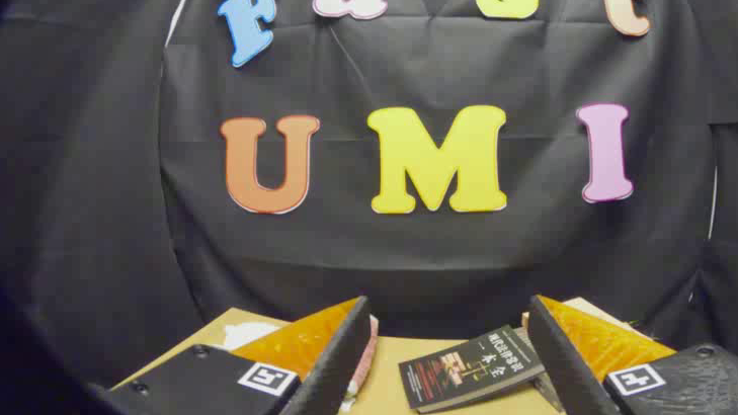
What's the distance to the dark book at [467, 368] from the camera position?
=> Around 51.9 cm.
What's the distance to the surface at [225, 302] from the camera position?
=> Around 101.7 cm.
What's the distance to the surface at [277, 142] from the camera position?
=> Around 91.9 cm.
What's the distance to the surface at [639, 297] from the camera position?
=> Around 71.0 cm.
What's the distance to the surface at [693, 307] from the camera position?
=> Around 61.7 cm.
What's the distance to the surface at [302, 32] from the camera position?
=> Around 87.2 cm.
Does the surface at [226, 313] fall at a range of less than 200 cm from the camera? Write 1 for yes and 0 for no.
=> 1
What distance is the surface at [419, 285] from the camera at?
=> It's about 83.1 cm away.
